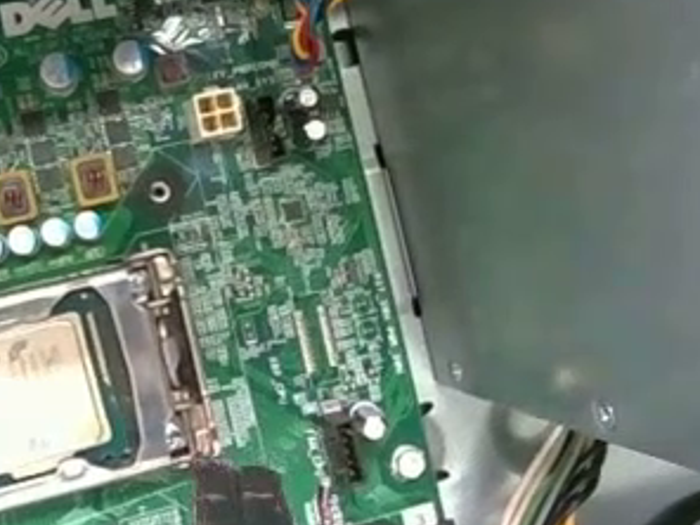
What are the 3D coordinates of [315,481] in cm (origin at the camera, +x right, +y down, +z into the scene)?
(-0.9, 5.2, 22.8)

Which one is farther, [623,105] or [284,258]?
[284,258]

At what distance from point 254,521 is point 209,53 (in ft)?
0.39

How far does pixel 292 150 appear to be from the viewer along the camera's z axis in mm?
225

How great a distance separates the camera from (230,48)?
0.22 metres

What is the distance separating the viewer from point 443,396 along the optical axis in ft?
0.81

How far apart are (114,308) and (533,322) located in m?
0.09

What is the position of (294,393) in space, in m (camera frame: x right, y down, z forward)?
(-0.014, 0.031, 0.227)

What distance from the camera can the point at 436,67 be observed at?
0.659ft

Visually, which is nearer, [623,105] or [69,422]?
[623,105]

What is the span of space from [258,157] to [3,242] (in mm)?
63

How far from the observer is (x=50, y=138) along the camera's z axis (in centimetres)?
20.8

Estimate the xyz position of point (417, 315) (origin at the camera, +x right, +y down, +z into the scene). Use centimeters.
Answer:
(1.6, 1.3, 24.6)

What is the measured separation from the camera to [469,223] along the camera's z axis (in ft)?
0.68

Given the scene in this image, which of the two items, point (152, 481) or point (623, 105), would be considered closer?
point (623, 105)

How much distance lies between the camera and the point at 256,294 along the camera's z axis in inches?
8.80

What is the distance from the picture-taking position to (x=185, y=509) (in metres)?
0.22

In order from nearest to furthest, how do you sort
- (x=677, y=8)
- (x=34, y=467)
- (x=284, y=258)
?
(x=677, y=8)
(x=34, y=467)
(x=284, y=258)

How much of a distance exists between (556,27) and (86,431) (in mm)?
129

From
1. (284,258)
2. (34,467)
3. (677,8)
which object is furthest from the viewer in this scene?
(284,258)

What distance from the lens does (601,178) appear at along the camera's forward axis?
156mm

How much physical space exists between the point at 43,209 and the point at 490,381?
4.23 inches

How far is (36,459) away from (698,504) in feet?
0.57
